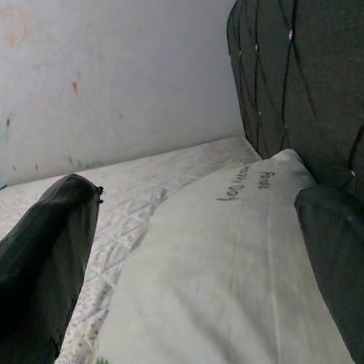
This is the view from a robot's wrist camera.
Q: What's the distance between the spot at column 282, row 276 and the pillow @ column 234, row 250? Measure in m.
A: 0.06 m.
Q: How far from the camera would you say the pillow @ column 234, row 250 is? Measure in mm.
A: 345 mm.
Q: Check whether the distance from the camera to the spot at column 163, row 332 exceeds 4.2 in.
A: Yes.
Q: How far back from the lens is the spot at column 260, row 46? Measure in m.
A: 0.76 m.
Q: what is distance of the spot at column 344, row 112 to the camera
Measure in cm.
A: 39 cm.
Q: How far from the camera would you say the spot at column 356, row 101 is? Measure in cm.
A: 36 cm.
